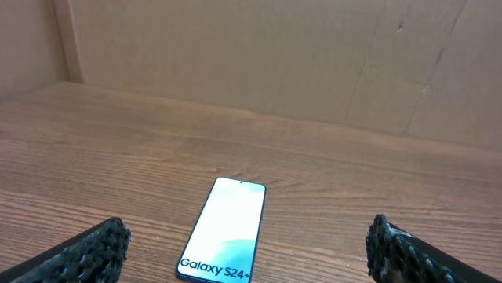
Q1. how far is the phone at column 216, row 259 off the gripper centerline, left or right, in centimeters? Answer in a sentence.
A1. In the left-right direction, the phone at column 216, row 259 is displaced from the claw by 3.5 cm left.

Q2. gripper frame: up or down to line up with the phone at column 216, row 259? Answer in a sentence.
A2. In the tool frame, pointing straight at the phone at column 216, row 259 requires the gripper to move down.

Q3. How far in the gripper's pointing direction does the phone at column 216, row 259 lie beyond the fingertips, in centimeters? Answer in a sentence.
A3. Measured along the approach axis, the fingertips are short of the phone at column 216, row 259 by 11.0 cm.

